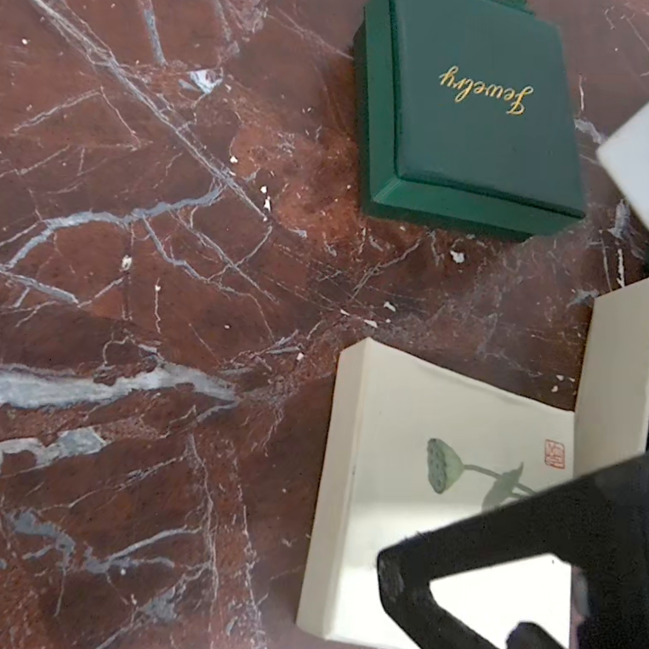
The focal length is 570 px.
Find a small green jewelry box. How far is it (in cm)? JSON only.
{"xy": [465, 124], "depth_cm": 21.3}
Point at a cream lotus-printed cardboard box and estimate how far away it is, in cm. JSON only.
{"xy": [443, 446], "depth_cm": 19.0}
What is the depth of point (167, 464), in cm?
18.3
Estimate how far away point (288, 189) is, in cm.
22.3
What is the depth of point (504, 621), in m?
0.19
